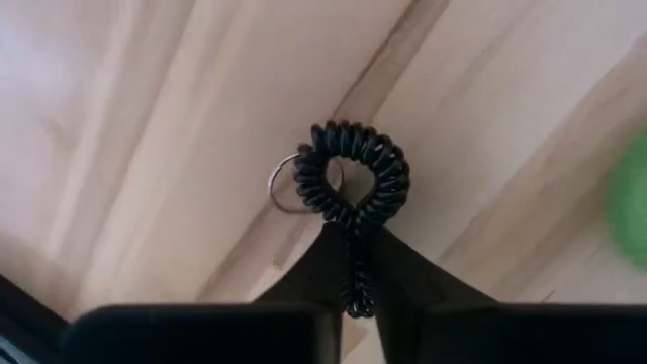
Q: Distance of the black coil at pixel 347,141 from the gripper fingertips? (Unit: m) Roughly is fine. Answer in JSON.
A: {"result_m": 0.04}
